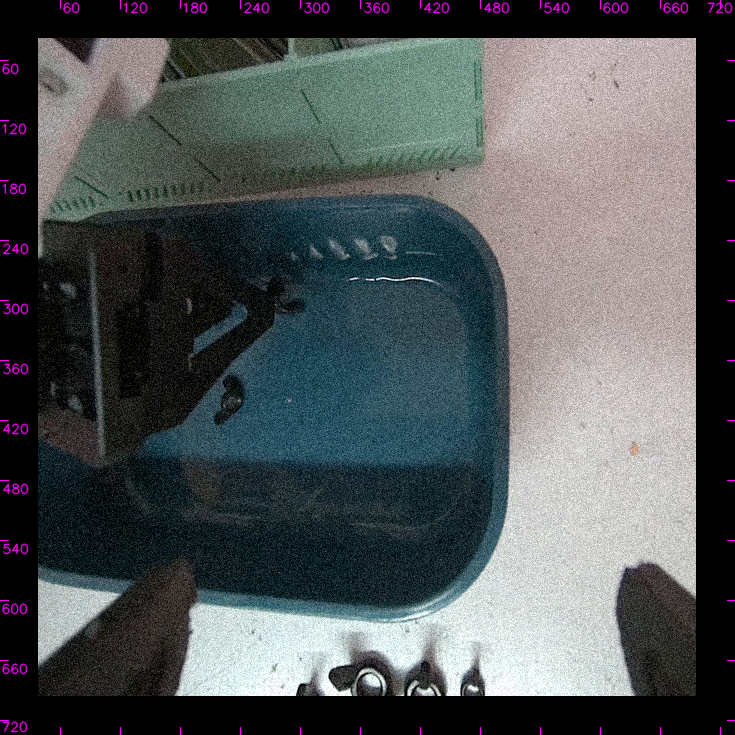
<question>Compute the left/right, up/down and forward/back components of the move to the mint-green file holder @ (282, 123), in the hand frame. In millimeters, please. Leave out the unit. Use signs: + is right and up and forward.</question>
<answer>[-71, 78, 192]</answer>
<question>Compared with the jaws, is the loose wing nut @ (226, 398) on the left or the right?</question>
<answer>left</answer>
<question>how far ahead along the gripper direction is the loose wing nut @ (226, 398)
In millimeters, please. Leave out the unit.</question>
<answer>154</answer>
